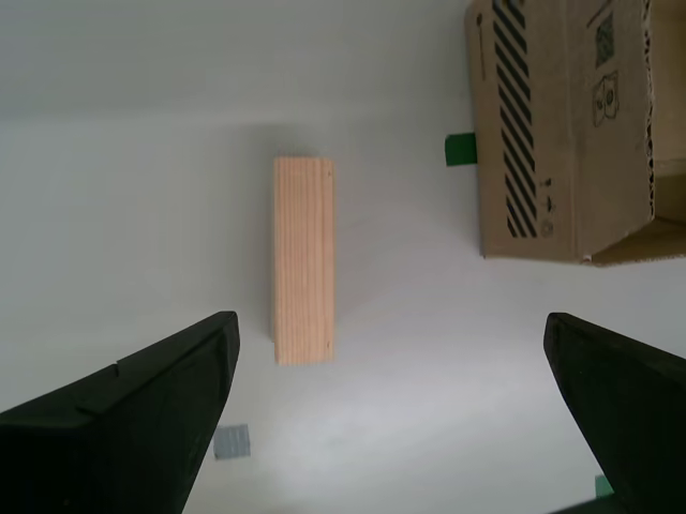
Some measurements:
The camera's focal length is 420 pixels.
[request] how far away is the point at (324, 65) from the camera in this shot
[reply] 12.2 in
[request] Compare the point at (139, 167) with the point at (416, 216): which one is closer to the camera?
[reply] the point at (139, 167)
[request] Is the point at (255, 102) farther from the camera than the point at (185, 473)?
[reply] yes
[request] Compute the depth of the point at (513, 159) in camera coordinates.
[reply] 11.5 in
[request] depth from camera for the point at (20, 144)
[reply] 10.6 in
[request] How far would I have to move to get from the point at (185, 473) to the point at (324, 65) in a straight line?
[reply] 11.6 in
